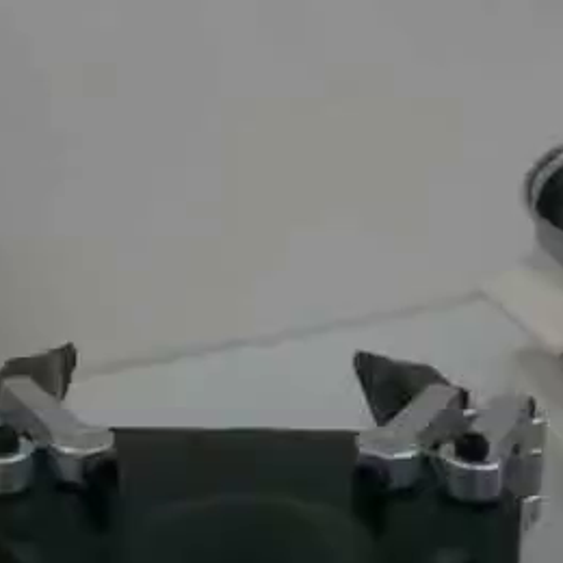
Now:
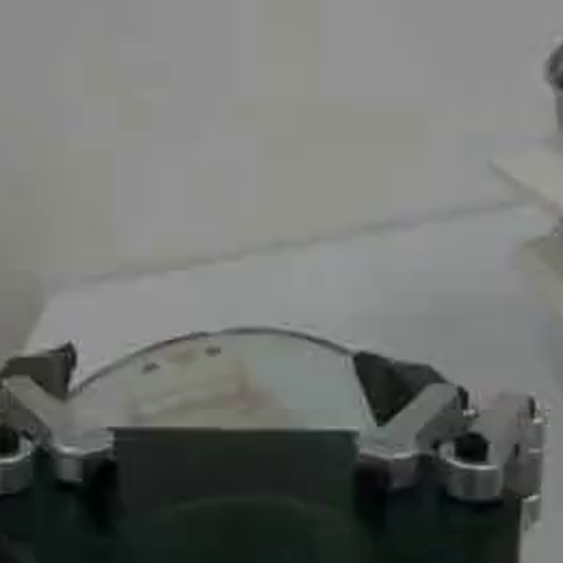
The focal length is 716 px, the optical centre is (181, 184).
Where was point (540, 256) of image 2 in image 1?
[529, 374]
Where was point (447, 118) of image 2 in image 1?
[436, 211]
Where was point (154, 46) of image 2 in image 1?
[152, 149]
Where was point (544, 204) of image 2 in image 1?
[527, 333]
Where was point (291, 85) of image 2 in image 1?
[284, 183]
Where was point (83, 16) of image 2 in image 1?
[83, 121]
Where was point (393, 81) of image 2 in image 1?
[382, 178]
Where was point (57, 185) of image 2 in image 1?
[58, 282]
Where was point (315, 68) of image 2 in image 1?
[306, 166]
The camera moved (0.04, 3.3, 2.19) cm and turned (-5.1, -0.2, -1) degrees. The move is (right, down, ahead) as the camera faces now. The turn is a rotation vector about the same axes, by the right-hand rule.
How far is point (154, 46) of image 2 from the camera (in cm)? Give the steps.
Match in image 1: (152, 149)
Lens distortion: small
Without the rotation = (152, 149) rotated by (5.1, 0.2, 1) degrees = (155, 84)
Disparity in y = 84 - 46 = 38 px
Pixels from centre = 84 - 184 = -100 px
Depth = (focal length * move down - pixels from centre * move ahead) / disparity = (716 * 3.3 - (-100) * 2.19) / 38 = (2362.8 - (-219)) / 38 = 2581.8 / 38 = 67.9 cm
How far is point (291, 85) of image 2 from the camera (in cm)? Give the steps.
Match in image 1: (284, 183)
Lens distortion: small
Without the rotation = (284, 183) rotated by (5.1, 0.2, 1) degrees = (288, 121)
Disparity in y = 121 - 85 = 36 px
Pixels from centre = 121 - 184 = -63 px
Depth = (focal length * move down - pixels from centre * move ahead) / disparity = (716 * 3.3 - (-63) * 2.19) / 36 = (2362.8 - (-137.97)) / 36 = 2500.77 / 36 = 69.5 cm
